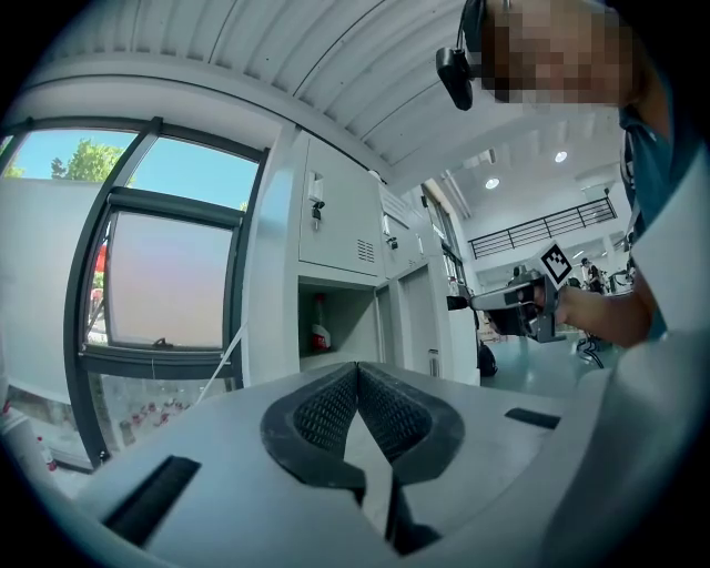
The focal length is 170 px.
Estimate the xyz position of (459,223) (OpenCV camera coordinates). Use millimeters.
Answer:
(4237, -2381, 5971)

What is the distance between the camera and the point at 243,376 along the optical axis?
27.03 inches

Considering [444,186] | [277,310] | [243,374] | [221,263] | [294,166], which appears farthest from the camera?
[444,186]

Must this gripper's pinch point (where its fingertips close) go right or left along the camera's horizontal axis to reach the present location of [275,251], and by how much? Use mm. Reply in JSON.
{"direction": "left", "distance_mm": 196}

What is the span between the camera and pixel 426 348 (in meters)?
0.295

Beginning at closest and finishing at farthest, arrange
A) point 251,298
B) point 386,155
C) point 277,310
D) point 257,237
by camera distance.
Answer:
point 277,310
point 251,298
point 257,237
point 386,155

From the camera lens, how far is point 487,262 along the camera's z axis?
5655mm

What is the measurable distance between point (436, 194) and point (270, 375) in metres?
6.311

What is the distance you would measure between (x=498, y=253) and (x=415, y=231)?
706.1 cm

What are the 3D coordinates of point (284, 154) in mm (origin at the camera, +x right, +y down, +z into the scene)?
(-461, -827, 885)

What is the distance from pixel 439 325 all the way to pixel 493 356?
9.000ft

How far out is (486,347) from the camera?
2030 mm

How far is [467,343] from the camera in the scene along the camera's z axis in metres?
1.026

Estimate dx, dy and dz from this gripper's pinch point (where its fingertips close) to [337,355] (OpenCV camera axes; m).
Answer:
(-0.073, 0.218, 0.474)

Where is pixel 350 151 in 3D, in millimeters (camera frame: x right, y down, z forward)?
(-53, -1239, 1351)

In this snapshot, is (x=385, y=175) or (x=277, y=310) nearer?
(x=277, y=310)

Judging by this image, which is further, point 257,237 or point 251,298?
point 257,237

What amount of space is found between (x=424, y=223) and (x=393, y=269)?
0.564 m

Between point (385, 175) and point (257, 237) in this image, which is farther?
point (385, 175)

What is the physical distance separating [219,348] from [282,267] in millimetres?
925

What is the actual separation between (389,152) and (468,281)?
18.018ft

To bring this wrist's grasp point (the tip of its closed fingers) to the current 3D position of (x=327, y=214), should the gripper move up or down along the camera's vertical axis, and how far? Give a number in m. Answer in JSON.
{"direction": "up", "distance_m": 0.231}

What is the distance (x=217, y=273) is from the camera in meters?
0.847

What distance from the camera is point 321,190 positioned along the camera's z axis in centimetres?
42.0

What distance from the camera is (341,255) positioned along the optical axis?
1.381 ft

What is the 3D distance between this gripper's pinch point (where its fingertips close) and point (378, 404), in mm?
32

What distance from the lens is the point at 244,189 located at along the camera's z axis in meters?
0.995
